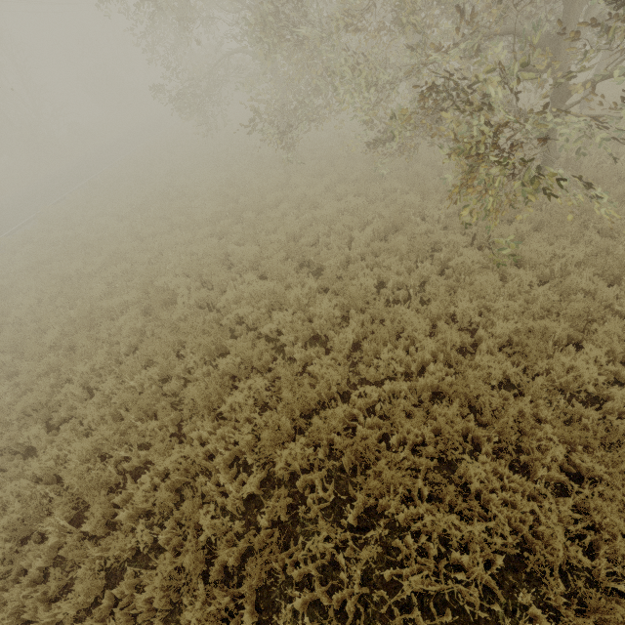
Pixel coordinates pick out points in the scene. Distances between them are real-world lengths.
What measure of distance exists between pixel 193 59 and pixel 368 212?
2762 cm

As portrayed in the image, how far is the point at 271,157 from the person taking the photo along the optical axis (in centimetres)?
1576

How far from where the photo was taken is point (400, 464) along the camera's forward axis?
440 cm

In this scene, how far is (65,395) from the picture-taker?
7.46 meters

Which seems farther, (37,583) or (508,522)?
(37,583)

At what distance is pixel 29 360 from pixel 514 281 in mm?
11380

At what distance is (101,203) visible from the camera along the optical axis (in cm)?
1662

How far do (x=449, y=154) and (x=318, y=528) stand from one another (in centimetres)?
637

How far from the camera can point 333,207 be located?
10.6m

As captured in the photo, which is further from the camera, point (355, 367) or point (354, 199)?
point (354, 199)

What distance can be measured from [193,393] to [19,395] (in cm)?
522

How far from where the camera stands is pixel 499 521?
12.8 ft

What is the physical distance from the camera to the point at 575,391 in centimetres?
488

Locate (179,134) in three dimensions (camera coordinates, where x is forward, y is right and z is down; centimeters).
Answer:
(2519, -1074, -1436)

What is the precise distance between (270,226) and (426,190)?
5004mm

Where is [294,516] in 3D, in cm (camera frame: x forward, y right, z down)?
(467, -27, 304)

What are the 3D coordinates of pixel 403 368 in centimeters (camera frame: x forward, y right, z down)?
(549, 160, 99)

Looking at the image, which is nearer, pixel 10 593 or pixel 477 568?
pixel 477 568

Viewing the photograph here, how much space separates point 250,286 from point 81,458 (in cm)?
482

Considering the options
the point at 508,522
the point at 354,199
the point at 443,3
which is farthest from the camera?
the point at 354,199

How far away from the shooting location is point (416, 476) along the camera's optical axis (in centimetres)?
467

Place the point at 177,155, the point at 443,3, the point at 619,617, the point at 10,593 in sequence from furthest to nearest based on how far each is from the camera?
the point at 177,155 → the point at 443,3 → the point at 10,593 → the point at 619,617
